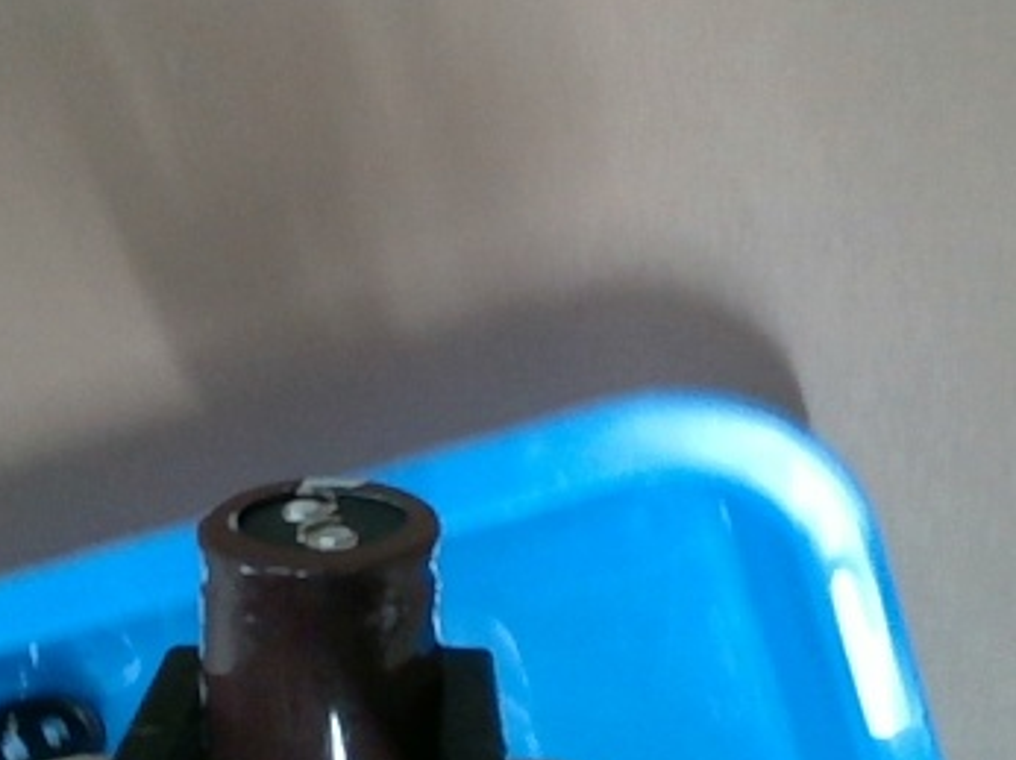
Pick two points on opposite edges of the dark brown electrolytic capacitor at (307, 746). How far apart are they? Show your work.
Physical span ~ 2.4 cm
Opposite edges: (209, 746), (403, 746)
Apparent span = 403 - 209 = 194 px
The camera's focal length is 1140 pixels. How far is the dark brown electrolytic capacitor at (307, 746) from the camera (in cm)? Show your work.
Depth = focal length * physical span / apparent span = 1140 * 2.4 / 194 = 14.1 cm
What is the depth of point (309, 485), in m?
0.151
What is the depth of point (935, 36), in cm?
19.7
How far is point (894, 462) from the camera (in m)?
0.222
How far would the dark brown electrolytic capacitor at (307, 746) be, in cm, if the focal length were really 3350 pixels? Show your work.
Depth = focal length * physical span / apparent span = 3350 * 2.4 / 194 = 41.4 cm
